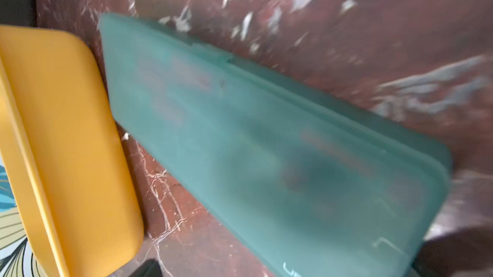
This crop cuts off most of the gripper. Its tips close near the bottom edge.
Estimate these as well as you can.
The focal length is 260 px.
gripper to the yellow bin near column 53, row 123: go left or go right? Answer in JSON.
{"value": "left"}
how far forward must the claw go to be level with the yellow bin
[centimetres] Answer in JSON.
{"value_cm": 12}
